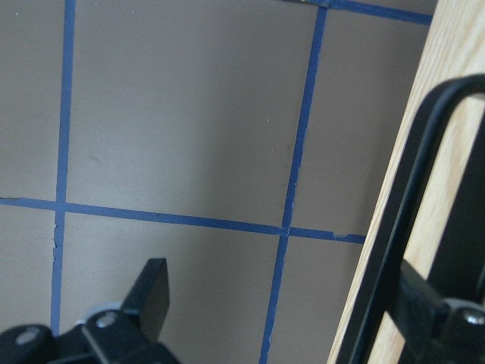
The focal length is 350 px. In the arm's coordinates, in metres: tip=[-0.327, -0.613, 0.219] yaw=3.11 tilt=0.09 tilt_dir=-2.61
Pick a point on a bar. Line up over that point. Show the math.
Bar: at (409, 189)
Where the gripper would land: (249, 184)
Error right in the image ≈ 0.044 m
Error up in the image ≈ 0.039 m
Image right, in the arm's axes = (cos(yaw), sin(yaw)) = (cos(3.11), sin(3.11)) = (-1.000, 0.032)
Image up, in the arm's axes = (-sin(yaw), cos(yaw)) = (-0.032, -1.000)
Move = error right × image right + error up × image up = 0.044 × (-1.000, 0.032) + 0.039 × (-0.032, -1.000) = (-0.045, -0.038) m
Target = tip + move = (-0.327, -0.613) + (-0.045, -0.038) = (-0.372, -0.651) m
Distance to move = √((-0.045)² + (-0.038)²) = 0.059 m
Lined up before moving (within 0.02 m)? 0.059 ≥ 0.02, so no
